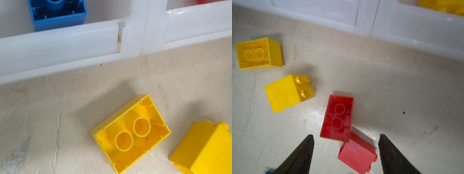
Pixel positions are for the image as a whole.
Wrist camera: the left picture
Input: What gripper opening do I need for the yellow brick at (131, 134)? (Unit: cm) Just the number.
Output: 4.7
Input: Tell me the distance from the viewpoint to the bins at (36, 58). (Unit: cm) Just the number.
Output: 13.9
